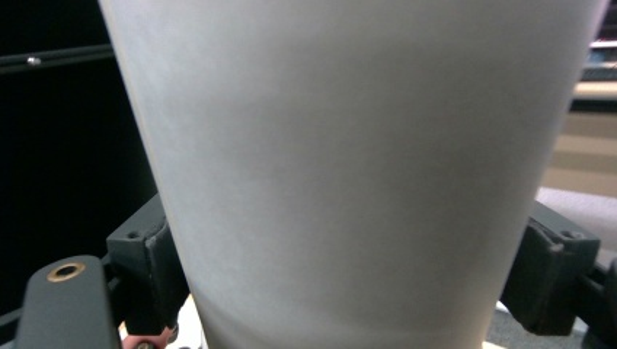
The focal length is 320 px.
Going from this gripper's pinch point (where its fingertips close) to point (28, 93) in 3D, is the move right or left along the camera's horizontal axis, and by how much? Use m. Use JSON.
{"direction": "left", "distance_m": 0.739}

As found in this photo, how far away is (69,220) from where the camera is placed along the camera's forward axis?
94.8cm

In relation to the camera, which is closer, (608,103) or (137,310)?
(137,310)

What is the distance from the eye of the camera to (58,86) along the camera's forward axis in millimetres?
877

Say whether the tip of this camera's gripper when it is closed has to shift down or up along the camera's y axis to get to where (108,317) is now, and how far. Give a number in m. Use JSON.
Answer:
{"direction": "down", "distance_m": 0.017}

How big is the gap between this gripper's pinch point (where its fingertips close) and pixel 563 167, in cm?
154.7

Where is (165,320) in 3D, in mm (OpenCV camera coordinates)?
(-33, 34, 72)

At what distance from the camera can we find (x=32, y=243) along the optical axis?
2.864ft

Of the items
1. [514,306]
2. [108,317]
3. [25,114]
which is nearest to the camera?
[108,317]

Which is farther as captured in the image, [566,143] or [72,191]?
[566,143]

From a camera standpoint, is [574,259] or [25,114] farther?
[25,114]

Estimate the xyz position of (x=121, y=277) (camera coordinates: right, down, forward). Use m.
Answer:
(-0.039, 0.022, 0.067)

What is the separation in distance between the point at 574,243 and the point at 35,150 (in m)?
1.12

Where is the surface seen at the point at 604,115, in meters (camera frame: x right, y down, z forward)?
(1.078, -0.214, 1.139)

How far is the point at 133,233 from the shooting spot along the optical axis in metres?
0.07

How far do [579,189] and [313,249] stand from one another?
165.2 cm

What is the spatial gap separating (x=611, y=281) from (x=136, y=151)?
1252mm

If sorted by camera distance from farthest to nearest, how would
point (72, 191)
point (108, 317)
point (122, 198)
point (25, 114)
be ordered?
1. point (122, 198)
2. point (72, 191)
3. point (25, 114)
4. point (108, 317)

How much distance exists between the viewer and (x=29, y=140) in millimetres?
838

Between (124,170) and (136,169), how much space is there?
44mm

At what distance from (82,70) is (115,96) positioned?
0.12m

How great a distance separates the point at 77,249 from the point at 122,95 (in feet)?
1.68

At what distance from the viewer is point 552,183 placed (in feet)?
4.29

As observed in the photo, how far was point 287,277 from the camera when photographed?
0.168ft

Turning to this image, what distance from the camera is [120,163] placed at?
42.08 inches

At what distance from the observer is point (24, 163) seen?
833mm

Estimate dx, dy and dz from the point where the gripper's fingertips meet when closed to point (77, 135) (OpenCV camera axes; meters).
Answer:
(-0.695, -0.122, 0.826)
